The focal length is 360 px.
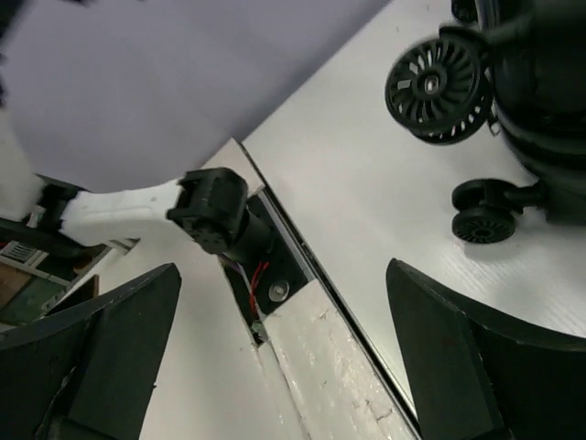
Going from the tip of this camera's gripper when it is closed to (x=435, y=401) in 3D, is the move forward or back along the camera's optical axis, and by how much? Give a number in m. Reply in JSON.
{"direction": "back", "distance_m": 0.049}

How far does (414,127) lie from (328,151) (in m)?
0.310

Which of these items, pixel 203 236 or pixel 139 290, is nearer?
pixel 139 290

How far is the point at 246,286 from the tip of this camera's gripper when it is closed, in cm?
34.6

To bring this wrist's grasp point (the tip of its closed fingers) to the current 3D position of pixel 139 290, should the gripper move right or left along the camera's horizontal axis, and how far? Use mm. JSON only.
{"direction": "left", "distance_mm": 43}

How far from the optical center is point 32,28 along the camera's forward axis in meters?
0.498

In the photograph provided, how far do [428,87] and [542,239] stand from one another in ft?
0.636

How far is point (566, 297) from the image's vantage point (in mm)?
274

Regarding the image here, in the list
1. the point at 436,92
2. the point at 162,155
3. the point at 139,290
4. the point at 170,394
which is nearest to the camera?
the point at 139,290

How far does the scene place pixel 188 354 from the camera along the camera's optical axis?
0.485m

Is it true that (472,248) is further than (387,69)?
No

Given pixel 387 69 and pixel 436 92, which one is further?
pixel 387 69

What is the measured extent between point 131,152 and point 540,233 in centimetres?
62.9

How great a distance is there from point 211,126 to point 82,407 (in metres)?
0.649

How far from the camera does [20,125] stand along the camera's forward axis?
561 mm

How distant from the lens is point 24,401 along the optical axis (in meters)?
0.065

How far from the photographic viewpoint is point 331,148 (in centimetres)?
50.5

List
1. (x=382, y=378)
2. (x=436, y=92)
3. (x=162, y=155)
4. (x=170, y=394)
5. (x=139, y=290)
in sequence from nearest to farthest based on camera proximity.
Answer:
1. (x=139, y=290)
2. (x=436, y=92)
3. (x=382, y=378)
4. (x=170, y=394)
5. (x=162, y=155)

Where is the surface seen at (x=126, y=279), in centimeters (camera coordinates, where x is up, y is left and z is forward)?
(-10.5, 31.1, 66.8)

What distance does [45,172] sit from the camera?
2.023ft

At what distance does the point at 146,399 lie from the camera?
0.117 m

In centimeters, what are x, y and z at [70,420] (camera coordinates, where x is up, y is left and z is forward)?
(-4.3, 4.9, 7.8)

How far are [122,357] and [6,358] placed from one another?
42 millimetres

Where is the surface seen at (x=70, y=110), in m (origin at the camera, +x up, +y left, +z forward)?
(0.180, 0.360, 0.576)

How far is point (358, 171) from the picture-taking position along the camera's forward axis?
0.456m

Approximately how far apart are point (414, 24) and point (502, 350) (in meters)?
0.578

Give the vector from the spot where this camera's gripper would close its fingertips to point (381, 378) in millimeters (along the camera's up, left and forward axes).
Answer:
(-121, -83, 175)
